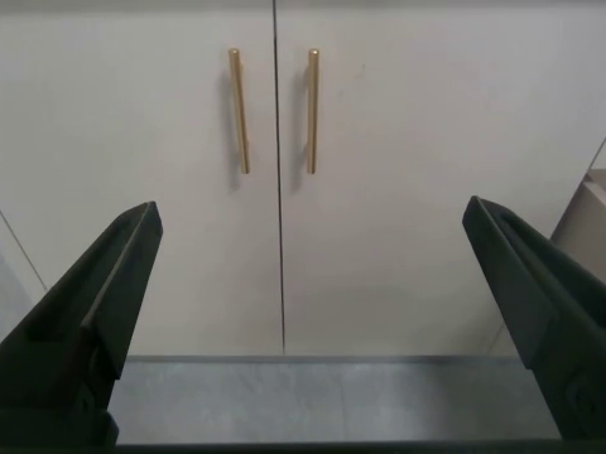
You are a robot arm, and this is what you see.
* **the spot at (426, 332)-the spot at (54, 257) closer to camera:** the spot at (54, 257)
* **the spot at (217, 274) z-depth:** 609 mm
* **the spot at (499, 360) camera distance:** 880 mm
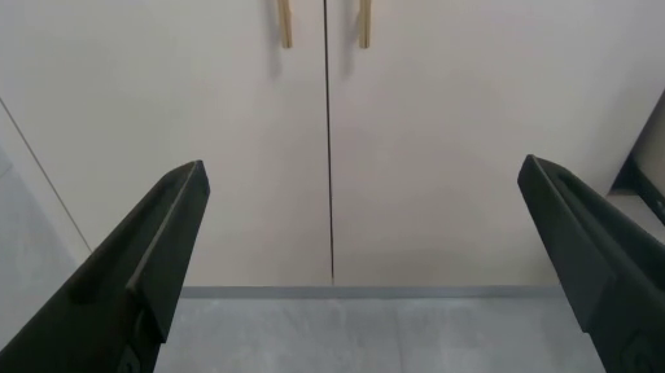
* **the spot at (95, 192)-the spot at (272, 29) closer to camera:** the spot at (272, 29)
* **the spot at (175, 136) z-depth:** 505 mm
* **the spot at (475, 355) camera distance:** 718 mm
